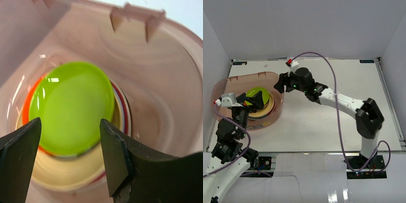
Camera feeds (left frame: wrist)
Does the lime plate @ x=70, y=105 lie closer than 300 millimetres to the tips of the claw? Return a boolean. true
